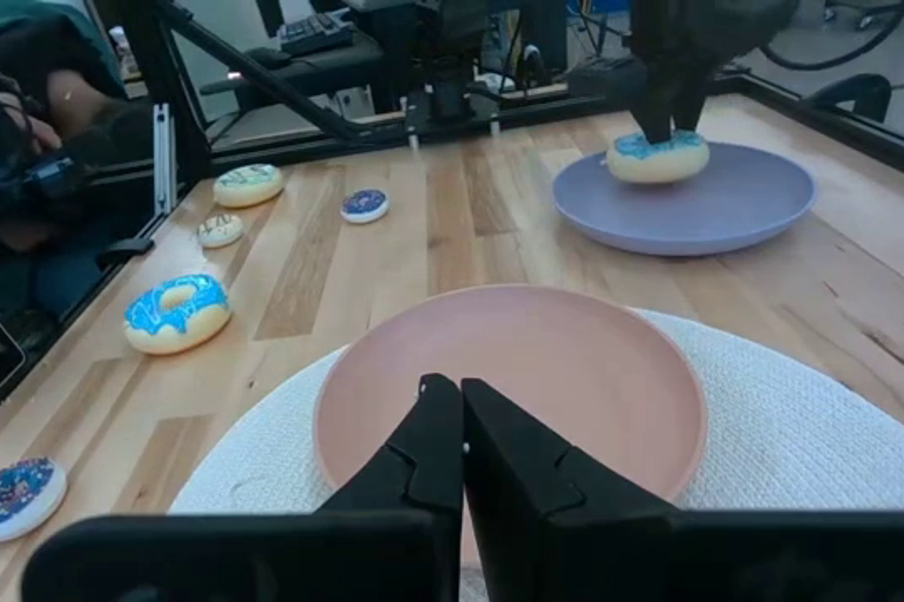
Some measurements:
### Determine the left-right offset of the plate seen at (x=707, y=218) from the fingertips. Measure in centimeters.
right by 23.3 cm

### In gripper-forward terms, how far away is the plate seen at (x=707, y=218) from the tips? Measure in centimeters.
33.3 cm

